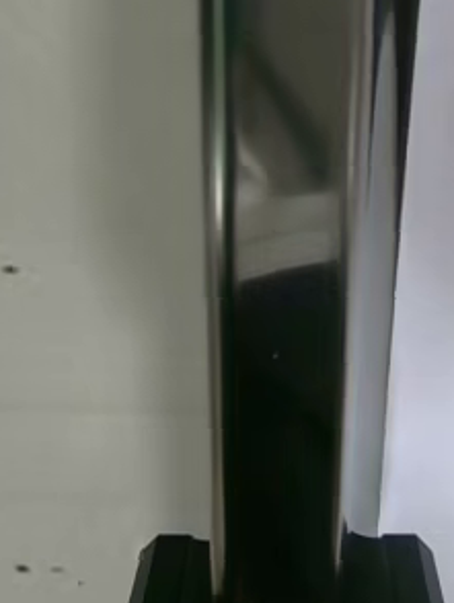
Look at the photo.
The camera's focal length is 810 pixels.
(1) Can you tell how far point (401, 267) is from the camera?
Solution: 5.0 inches
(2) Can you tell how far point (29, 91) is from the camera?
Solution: 4.3 inches
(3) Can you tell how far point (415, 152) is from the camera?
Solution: 4.6 inches
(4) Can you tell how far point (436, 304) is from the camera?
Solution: 5.1 inches
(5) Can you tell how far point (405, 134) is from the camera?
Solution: 4.5 inches
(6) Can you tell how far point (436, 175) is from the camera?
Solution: 4.7 inches
